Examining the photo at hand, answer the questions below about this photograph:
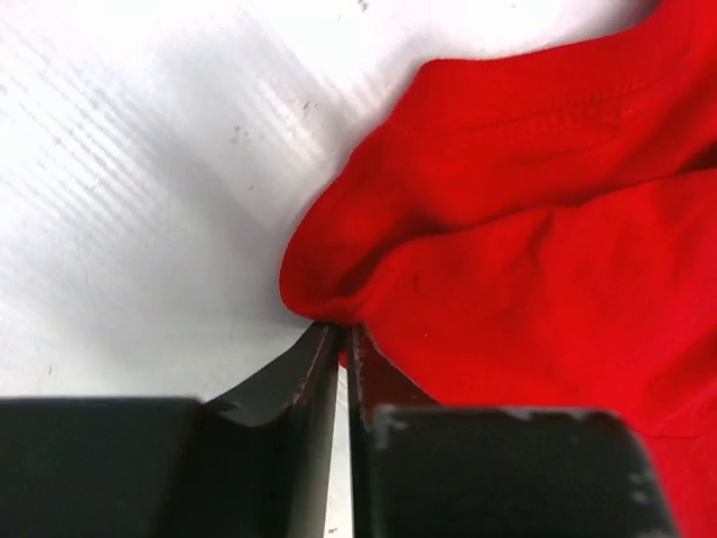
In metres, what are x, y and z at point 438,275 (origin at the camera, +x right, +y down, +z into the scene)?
(0.029, 0.000, 0.153)

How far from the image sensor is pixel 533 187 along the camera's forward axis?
0.15 meters

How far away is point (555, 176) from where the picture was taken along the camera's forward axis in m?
0.15

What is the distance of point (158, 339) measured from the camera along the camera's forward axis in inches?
5.34

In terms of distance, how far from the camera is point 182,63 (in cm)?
10.7

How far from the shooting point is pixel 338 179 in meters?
0.13

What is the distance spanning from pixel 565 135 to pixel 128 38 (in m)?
0.13

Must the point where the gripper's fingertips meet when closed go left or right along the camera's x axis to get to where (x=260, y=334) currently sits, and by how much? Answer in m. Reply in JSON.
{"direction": "left", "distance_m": 0.027}

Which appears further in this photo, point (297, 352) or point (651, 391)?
point (651, 391)

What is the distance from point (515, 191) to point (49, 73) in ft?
0.44

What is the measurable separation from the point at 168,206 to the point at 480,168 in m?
0.09

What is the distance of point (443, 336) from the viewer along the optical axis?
0.540 feet

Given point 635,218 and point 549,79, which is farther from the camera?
point 635,218

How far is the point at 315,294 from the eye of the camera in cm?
14.3

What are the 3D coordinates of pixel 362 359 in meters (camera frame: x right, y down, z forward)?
(0.001, 0.019, 0.100)

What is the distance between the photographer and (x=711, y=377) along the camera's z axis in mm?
209

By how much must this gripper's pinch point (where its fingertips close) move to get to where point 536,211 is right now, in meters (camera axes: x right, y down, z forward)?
(0.067, -0.039, 0.003)

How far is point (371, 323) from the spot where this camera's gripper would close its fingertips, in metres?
0.01

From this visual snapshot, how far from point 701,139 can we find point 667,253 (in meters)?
0.04

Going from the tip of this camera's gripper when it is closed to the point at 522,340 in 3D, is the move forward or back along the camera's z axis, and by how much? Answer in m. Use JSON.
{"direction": "forward", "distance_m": 0.023}

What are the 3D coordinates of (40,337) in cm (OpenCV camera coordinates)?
(-9.1, 1.8, 12.5)

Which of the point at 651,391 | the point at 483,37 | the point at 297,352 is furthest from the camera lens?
the point at 651,391

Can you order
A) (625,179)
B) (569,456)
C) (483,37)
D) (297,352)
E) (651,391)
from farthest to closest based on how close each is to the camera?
(651,391), (625,179), (483,37), (297,352), (569,456)

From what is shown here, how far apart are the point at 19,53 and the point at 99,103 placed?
17 mm

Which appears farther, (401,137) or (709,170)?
(709,170)

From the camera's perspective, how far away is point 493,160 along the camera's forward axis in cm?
14.0

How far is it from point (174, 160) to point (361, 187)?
0.172 feet
